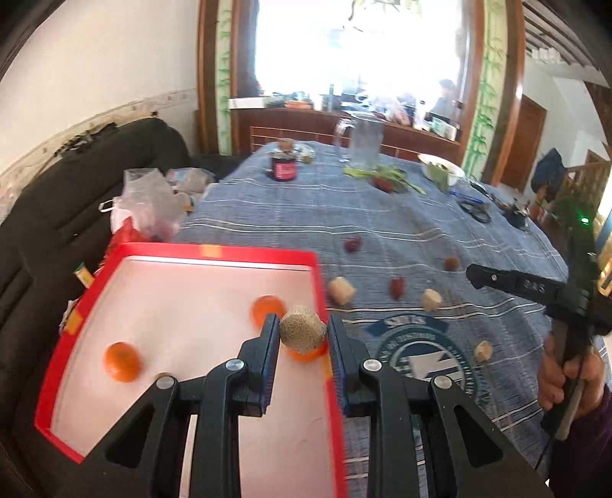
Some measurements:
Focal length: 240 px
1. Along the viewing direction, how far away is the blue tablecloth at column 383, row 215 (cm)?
Close to 40.8 centimeters.
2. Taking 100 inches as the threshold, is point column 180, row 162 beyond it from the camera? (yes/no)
No
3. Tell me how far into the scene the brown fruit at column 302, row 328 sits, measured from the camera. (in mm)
About 115 millimeters from the camera.
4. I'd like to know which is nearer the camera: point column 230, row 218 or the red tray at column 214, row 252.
That would be the red tray at column 214, row 252.
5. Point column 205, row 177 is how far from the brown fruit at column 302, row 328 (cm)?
I get 102.9 centimeters.
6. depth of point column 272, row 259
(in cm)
Maybe 27.8 centimeters.
